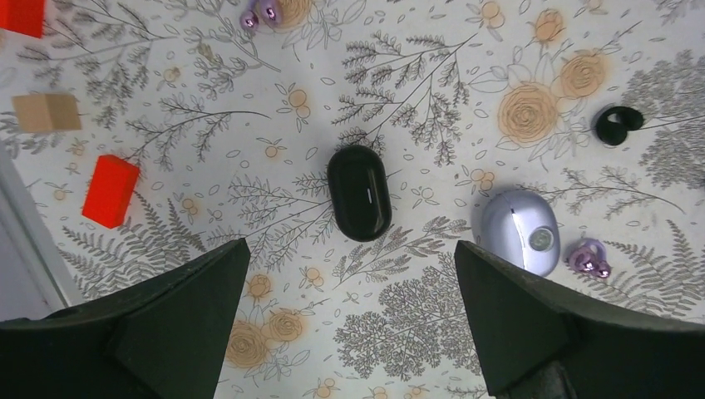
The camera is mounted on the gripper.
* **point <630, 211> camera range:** 9.8 inches
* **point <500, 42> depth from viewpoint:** 9.2 inches
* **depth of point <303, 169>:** 10.3 inches
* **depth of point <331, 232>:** 10.6 inches
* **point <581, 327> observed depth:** 2.6 inches
